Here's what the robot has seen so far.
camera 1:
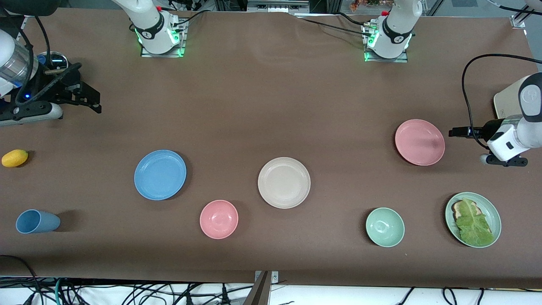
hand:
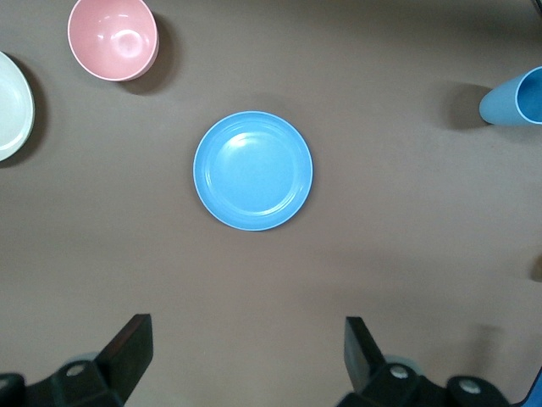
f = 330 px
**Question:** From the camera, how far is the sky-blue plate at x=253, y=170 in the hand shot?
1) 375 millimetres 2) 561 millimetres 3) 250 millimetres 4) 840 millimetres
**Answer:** 2

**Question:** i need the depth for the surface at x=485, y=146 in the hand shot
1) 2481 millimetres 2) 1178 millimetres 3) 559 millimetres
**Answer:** 3

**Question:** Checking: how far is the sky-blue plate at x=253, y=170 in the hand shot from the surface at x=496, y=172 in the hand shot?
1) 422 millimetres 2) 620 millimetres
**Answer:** 1

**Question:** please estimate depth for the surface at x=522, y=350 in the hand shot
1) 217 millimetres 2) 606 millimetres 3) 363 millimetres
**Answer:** 2

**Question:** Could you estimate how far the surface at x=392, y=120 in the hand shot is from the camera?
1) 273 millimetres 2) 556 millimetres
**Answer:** 2

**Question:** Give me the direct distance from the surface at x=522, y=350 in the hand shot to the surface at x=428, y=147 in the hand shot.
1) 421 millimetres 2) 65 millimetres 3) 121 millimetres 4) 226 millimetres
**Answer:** 1

